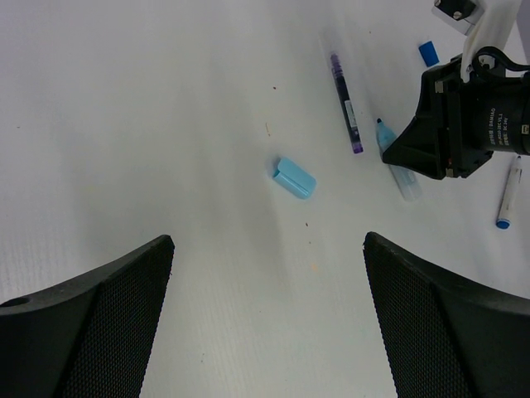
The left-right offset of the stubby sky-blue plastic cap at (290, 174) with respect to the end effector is 2 centimetres right.
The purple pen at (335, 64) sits 28 centimetres from the gripper's fingertips.
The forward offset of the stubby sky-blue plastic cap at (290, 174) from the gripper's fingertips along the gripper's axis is 13 centimetres.
